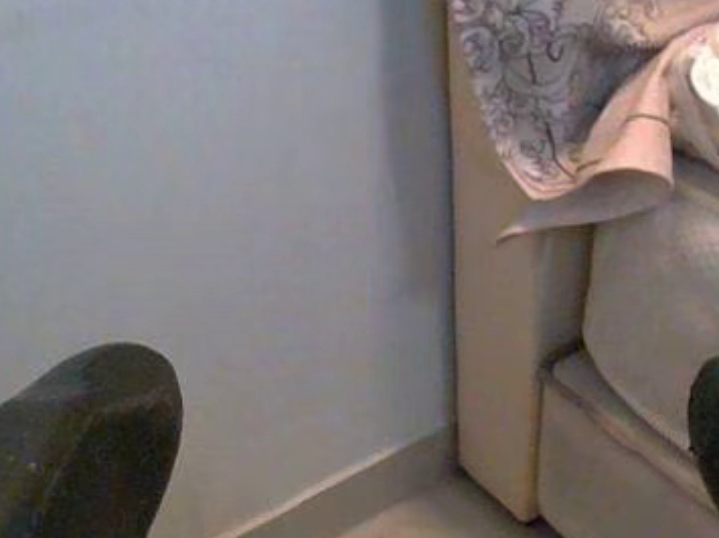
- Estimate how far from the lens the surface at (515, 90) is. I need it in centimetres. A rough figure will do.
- Estimated at 65 centimetres.
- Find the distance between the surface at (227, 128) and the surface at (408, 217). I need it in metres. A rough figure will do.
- Approximately 0.22 metres.
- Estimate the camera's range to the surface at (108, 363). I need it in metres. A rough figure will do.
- About 0.09 metres.
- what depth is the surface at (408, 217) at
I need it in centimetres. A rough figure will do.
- Looks like 83 centimetres.
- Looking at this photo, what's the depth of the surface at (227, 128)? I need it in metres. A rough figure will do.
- About 0.68 metres from the camera.
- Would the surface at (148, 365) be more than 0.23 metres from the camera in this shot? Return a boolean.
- False
